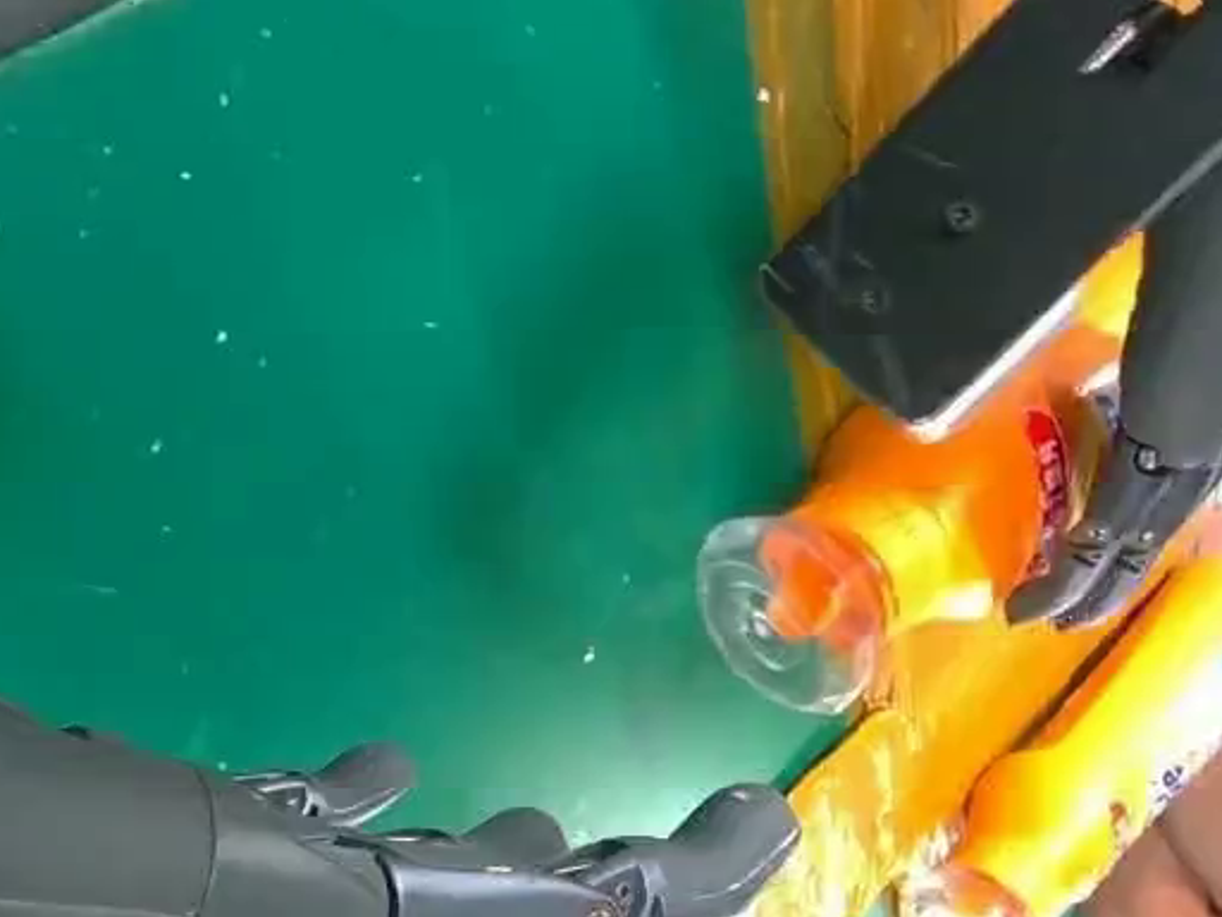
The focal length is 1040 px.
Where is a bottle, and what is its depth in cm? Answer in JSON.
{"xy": [917, 533], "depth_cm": 29.4}
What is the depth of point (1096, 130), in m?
0.214
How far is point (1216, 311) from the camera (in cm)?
22.9
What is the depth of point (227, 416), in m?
0.211
